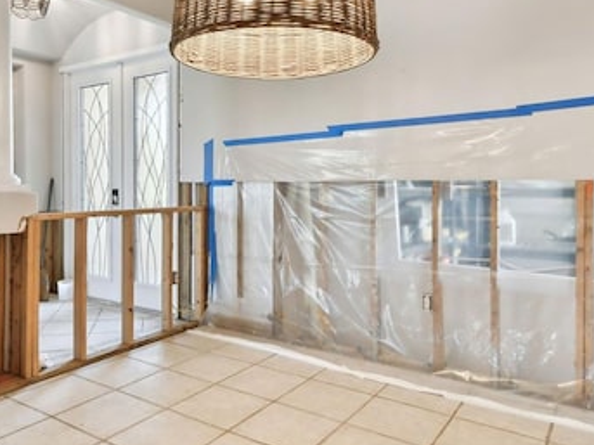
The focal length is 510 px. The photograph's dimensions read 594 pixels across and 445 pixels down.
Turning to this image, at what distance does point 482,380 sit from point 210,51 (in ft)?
8.00

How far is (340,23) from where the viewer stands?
4.83ft

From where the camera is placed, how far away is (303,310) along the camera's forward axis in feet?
12.3

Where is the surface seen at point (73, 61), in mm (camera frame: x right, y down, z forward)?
(-2326, -1672, 4914)

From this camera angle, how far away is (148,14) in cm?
349

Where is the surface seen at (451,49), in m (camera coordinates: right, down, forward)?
(0.91, -1.05, 3.09)

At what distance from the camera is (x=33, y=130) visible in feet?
16.5

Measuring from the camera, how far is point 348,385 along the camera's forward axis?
122 inches

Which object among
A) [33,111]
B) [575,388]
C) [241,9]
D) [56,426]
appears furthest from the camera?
[33,111]

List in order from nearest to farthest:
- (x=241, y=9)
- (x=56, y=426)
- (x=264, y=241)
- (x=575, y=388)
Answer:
(x=241, y=9), (x=56, y=426), (x=575, y=388), (x=264, y=241)

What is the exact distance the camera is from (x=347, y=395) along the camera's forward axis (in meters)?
2.95

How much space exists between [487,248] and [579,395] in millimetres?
856

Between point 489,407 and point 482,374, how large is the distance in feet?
0.99

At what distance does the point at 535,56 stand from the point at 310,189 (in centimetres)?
159

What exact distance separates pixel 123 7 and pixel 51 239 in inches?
109

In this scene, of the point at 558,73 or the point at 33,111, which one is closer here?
the point at 558,73

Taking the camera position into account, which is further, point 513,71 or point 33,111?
point 33,111

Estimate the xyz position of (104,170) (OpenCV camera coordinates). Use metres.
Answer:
(-1.93, -0.52, 4.84)

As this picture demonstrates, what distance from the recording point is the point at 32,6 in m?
3.32

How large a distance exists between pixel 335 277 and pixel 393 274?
0.42m

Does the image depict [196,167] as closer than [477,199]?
No

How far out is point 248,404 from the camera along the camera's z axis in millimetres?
2780

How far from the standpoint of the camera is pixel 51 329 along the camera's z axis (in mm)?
3913
